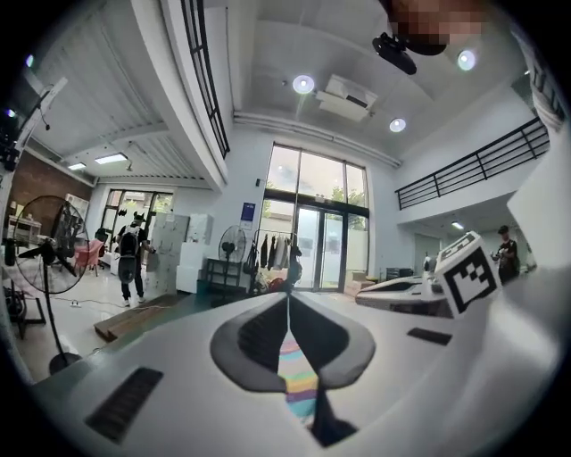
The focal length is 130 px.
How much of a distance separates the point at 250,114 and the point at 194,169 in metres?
2.230

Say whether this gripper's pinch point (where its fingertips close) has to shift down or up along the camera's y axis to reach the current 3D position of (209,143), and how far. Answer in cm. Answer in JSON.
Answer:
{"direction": "up", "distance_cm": 143.4}

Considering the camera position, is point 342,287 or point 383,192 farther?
point 383,192

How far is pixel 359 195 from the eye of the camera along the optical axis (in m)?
4.320

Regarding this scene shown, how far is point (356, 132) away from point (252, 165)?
3.980 m

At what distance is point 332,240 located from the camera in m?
3.806

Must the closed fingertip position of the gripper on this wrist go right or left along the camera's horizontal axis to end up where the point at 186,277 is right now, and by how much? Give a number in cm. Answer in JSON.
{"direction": "left", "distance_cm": 196.8}

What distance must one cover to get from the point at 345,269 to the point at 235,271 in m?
3.031

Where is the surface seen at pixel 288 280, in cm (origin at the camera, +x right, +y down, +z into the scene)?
(6.5, 121.5, 297.5)

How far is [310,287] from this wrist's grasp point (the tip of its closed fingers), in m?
3.745

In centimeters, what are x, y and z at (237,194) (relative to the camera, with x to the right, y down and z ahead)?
(-119.6, -84.7, 319.0)

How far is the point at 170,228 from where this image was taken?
2.372 metres

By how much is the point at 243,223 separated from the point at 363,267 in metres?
3.804

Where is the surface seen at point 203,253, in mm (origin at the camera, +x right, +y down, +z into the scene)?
(-1668, 528, 2470)

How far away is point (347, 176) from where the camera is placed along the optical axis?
4327mm

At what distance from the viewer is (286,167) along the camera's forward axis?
12.728 feet

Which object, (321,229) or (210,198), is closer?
(210,198)

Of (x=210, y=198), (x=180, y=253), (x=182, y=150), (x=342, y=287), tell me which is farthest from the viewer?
(x=342, y=287)

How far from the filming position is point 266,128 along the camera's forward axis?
3712mm

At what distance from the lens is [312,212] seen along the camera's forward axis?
3841mm

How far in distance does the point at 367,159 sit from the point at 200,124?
5.219 metres

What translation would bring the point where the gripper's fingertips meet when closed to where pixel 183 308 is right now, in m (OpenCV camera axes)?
(-1.589, 1.190, 1.484)

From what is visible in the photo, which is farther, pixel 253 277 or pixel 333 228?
pixel 333 228

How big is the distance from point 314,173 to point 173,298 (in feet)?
15.720

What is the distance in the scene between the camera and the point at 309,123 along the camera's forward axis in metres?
3.606

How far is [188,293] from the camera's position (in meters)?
2.213

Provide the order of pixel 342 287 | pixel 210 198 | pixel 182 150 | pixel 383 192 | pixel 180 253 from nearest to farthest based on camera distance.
pixel 182 150 → pixel 180 253 → pixel 210 198 → pixel 342 287 → pixel 383 192
